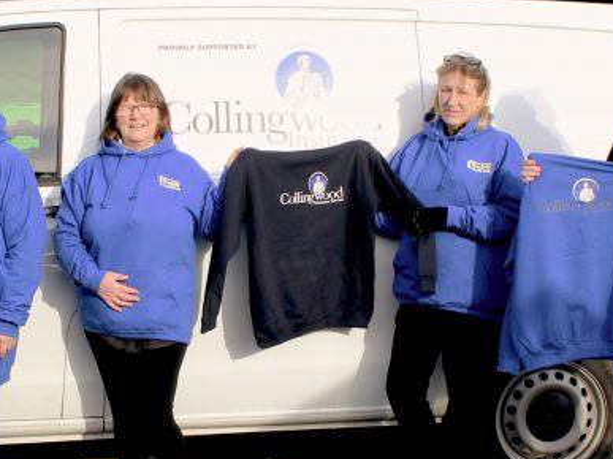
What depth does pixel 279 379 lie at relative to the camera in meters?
5.51

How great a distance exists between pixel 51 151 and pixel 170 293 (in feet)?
2.71

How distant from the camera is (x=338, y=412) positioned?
5606mm

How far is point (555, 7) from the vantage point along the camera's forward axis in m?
5.83

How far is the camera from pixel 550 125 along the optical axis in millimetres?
5700

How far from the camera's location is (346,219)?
17.5 ft

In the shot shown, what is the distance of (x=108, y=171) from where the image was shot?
16.3ft

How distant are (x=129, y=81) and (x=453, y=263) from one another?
4.47 ft

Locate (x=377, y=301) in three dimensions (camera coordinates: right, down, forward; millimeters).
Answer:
(285, 288, 5575)

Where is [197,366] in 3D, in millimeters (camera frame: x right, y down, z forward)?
(-431, 539, 5447)

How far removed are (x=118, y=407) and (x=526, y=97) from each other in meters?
2.08

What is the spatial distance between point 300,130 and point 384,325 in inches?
33.8

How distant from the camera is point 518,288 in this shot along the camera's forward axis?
5035 millimetres

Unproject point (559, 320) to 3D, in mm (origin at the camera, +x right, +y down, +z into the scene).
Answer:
(918, 329, 5070)

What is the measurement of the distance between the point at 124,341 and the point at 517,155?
63.7 inches

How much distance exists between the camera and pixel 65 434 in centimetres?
539

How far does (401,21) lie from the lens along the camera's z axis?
222 inches

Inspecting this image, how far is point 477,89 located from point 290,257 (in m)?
0.95
